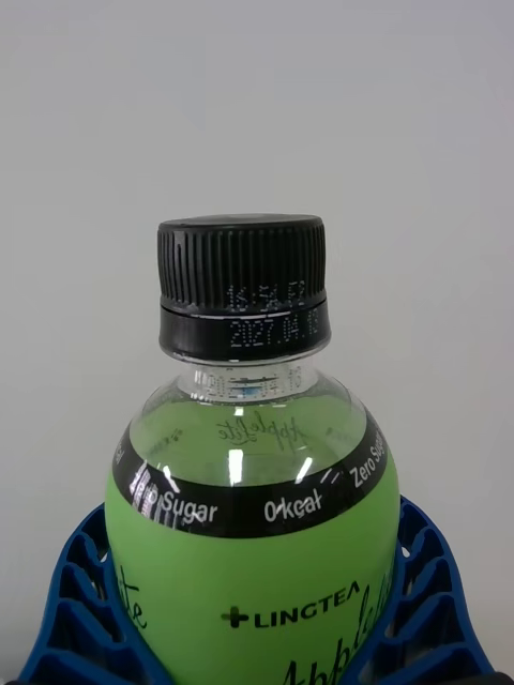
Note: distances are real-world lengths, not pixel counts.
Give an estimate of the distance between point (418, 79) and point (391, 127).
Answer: 1.0 inches
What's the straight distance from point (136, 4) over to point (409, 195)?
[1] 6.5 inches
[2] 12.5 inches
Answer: 1
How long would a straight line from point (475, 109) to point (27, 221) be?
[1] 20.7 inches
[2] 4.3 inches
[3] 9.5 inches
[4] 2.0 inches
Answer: 3
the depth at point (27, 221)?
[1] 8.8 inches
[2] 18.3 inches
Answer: 1
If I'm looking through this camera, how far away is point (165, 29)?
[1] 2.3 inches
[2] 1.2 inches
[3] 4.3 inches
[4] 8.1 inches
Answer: 4
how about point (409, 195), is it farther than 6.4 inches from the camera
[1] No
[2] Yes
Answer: 2
